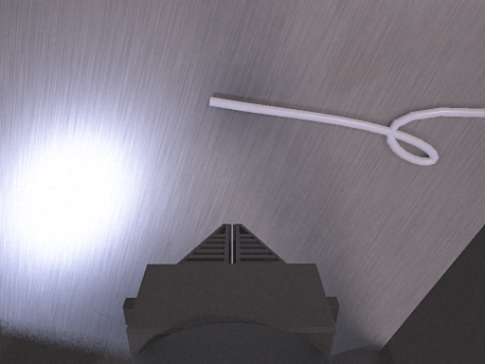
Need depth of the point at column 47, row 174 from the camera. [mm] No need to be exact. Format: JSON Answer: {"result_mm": 278}
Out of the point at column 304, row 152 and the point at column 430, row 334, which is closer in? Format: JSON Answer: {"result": "point at column 304, row 152"}
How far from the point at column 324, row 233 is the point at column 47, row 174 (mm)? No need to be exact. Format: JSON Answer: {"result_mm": 225}
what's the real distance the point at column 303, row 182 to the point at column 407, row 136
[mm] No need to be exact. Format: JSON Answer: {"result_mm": 81}
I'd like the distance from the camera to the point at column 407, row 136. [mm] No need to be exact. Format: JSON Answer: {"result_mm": 260}
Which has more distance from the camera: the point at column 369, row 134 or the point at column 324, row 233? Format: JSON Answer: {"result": "point at column 324, row 233"}
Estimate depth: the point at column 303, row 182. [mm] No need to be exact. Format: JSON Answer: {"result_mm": 283}
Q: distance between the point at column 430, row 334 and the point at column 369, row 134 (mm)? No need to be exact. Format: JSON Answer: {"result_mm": 1349}
